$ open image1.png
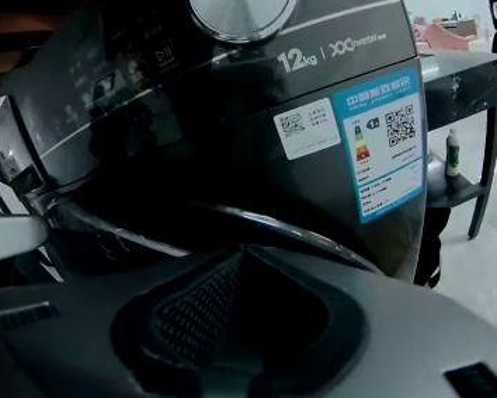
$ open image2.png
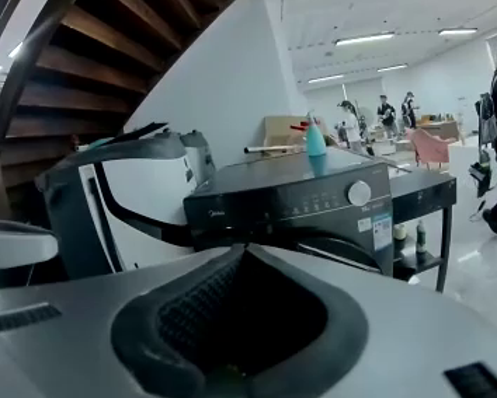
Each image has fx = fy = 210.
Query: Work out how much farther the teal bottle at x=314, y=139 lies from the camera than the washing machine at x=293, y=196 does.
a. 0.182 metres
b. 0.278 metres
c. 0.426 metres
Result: b
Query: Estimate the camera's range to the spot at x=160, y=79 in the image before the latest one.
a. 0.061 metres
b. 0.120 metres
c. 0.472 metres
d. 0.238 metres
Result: b
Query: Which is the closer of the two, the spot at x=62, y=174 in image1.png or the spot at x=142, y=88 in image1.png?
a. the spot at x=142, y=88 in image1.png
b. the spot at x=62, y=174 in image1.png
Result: a
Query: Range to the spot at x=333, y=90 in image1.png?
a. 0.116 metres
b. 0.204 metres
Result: a
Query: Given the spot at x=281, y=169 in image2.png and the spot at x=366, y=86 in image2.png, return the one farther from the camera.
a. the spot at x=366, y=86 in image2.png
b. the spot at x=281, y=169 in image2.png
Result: a
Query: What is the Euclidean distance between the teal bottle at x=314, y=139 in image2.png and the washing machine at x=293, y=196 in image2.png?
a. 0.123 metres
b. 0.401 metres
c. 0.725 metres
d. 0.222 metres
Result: b
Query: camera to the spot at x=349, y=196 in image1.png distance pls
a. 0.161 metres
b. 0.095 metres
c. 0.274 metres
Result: a
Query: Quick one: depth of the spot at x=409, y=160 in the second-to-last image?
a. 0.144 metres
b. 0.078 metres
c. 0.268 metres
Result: a
